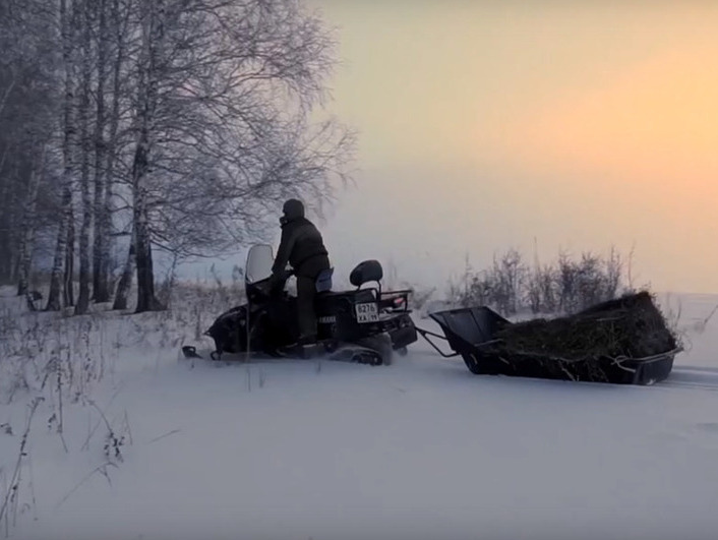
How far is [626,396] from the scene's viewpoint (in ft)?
19.8

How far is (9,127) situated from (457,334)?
13215mm

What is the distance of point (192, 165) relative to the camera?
1423cm

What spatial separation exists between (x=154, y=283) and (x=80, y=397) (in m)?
8.81

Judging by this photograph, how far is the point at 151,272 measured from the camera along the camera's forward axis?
1444 cm

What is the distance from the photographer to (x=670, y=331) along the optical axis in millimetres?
7286

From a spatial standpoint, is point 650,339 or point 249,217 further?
point 249,217

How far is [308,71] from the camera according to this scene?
14443 mm

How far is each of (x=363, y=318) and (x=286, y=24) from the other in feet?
27.6

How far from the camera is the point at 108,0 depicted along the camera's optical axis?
562 inches

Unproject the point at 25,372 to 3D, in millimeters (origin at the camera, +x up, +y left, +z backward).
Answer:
(-845, 2741, -6841)

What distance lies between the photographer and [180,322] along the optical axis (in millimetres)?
10866

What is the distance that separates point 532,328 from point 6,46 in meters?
12.1

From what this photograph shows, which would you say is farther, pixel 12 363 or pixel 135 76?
pixel 135 76

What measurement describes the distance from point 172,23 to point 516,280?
7.20m

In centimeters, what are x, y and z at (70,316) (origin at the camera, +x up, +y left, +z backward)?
(-76, 466, -1343)

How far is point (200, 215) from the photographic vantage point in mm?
14346

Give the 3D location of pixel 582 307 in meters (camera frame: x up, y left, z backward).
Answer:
(-0.50, -2.98, -11.13)

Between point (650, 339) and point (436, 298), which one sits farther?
point (436, 298)

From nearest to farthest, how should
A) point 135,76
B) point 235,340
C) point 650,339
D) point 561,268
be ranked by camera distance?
point 650,339 → point 235,340 → point 561,268 → point 135,76

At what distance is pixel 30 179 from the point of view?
16.5m

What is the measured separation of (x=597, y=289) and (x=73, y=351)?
687 cm

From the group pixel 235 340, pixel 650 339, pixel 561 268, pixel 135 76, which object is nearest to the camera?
pixel 650 339
